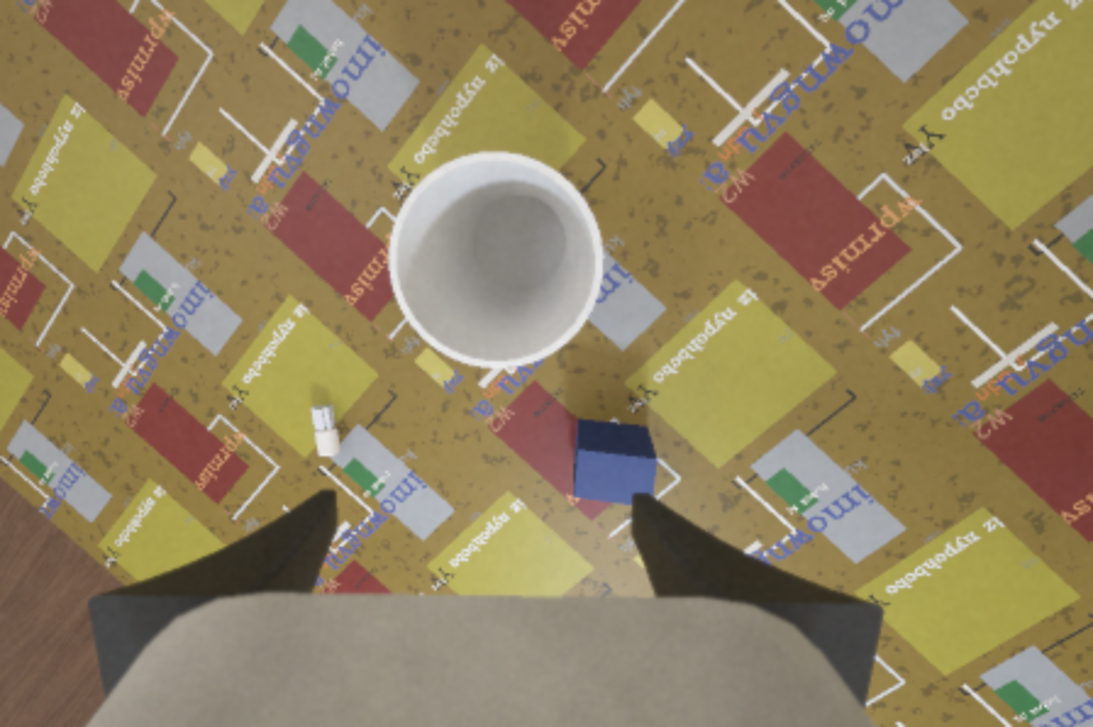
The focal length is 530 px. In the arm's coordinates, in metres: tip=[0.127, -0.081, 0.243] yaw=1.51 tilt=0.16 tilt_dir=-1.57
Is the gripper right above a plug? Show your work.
Plug: at (325, 430)
Spot straight below the gripper: (533, 340)
Gap right in the picture ~ -0.132 m
Gap up in the picture ~ -0.065 m
Picture right, in the arm's axes = (cos(yaw), sin(yaw)) = (cos(1.51), sin(1.51)) = (0.061, 0.998)
Picture up, in the arm's axes = (-sin(yaw), cos(yaw)) = (-0.998, 0.061)
Move = gap right * picture right + gap up * picture up = -0.132 * (0.061, 0.998) + (-0.065) * (-0.998, 0.061) = (0.057, -0.136) m
Target = tip + move = (0.127, -0.081) + (0.057, -0.136) = (0.184, -0.217) m
Length of the move = sqrt(0.057**2 + (-0.136)**2) = 0.147 m
Lined up (within 0.02 m)? 0.147 >= 0.02, so no
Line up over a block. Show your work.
Block: at (613, 462)
Spot straight below the gripper: (533, 340)
Gap right in the picture ~ 0.047 m
Gap up in the picture ~ -0.053 m
Picture right, in the arm's axes = (cos(yaw), sin(yaw)) = (cos(1.51), sin(1.51)) = (0.061, 0.998)
Picture up, in the arm's axes = (-sin(yaw), cos(yaw)) = (-0.998, 0.061)
Move = gap right * picture right + gap up * picture up = 0.047 * (0.061, 0.998) + (-0.053) * (-0.998, 0.061) = (0.056, 0.044) m
Target = tip + move = (0.127, -0.081) + (0.056, 0.044) = (0.183, -0.037) m
Length of the move = sqrt(0.056**2 + 0.044**2) = 0.071 m
Lined up to begin with (within 0.02 m)? 0.071 >= 0.02, so no
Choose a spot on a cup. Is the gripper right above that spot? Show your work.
Cup: at (496, 259)
Spot straight below the gripper: (533, 340)
Gap right in the picture ~ -0.023 m
Gap up in the picture ~ 0.049 m
Picture right, in the arm's axes = (cos(yaw), sin(yaw)) = (cos(1.51), sin(1.51)) = (0.061, 0.998)
Picture up, in the arm's axes = (-sin(yaw), cos(yaw)) = (-0.998, 0.061)
Move = gap right * picture right + gap up * picture up = -0.023 * (0.061, 0.998) + 0.049 * (-0.998, 0.061) = (-0.050, -0.020) m
Target = tip + move = (0.127, -0.081) + (-0.050, -0.020) = (0.077, -0.101) m
Length of the move = sqrt((-0.050)**2 + (-0.020)**2) = 0.054 m
Lined up (within 0.02 m)? 0.054 >= 0.02, so no
